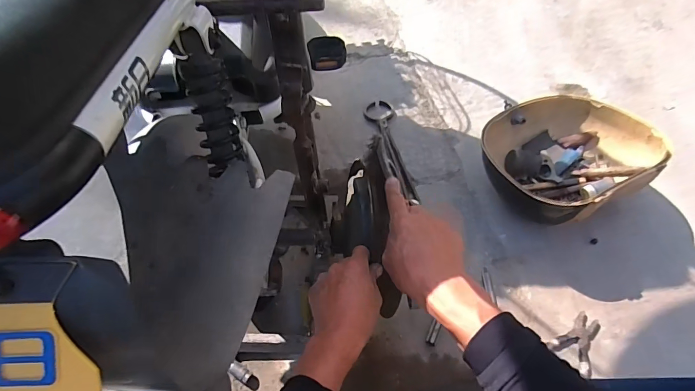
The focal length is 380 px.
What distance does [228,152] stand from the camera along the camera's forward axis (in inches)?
15.85

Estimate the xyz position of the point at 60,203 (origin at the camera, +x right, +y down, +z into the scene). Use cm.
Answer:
(-13.2, 0.4, 17.5)

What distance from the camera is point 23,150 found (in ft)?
0.518

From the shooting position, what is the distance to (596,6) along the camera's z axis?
1.430m

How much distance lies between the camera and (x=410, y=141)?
1088mm

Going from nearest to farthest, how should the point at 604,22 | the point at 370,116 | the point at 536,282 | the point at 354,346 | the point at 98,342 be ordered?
the point at 98,342, the point at 354,346, the point at 536,282, the point at 370,116, the point at 604,22

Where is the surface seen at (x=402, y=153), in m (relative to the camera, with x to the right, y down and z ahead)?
(0.153, -0.116, 1.058)

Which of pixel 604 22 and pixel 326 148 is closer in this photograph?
pixel 326 148

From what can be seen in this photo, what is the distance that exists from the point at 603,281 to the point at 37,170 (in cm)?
103.7

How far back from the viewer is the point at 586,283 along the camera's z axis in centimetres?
87.2

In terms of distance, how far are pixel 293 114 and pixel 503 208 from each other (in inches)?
27.82

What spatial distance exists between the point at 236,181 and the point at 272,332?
1.647 feet

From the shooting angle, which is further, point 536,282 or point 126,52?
point 536,282

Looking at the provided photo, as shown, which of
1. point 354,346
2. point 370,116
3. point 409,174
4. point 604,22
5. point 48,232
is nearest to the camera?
point 48,232

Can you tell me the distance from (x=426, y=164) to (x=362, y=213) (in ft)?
1.763

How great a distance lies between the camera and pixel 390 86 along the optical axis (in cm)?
121.1

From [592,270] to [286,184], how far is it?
83.1 centimetres

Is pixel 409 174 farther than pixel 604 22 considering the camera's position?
No

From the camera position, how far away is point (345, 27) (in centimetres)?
137.8

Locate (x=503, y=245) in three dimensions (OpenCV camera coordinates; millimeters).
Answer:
(373, 121, 909)

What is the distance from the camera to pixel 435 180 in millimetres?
1012

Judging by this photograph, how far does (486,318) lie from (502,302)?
0.563 meters

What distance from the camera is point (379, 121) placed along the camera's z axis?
3.632 ft
